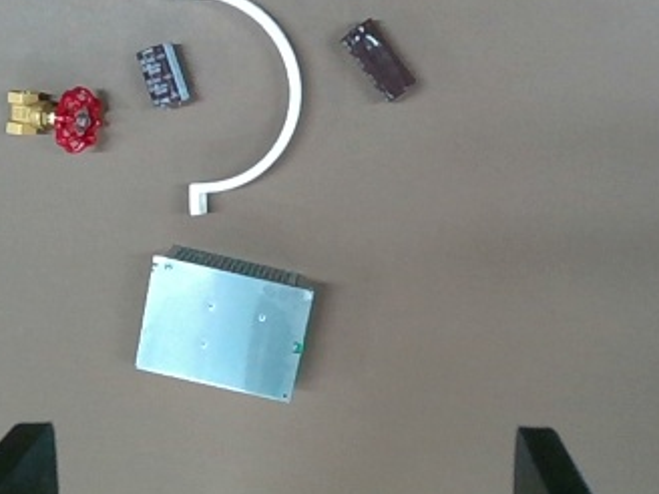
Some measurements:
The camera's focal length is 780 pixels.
### Find the real distance, not the image one, between pixel (129,169) and pixel (599,75). Answer in cm. Tell me briefly.
The vector from pixel (129,169) to pixel (599,75) has a length of 38.6 cm.

### Has pixel (240,344) got more than 100 cm of space between it and the camera? (yes/no)
No.

### Estimate the camera's range to pixel (599,75). Answer in cm. Tell me briefly.
Pixel (599,75) is at a depth of 60.1 cm.

### Estimate how far pixel (326,338) lies from pixel (224,135) in the physical scene. Answer in cm. Tell me briefly.
The real-world distance between pixel (224,135) and pixel (326,338) is approximately 19.1 cm.

### Estimate how far from the lens pixel (129,169) is. Answer in cm. Tell me briefly.
The distance between the lens and pixel (129,169) is 63.9 cm.

### Could you estimate how far pixel (224,135) is from the camera, in cm? Tell me briefly.
The z-distance from the camera to pixel (224,135) is 62.8 cm.

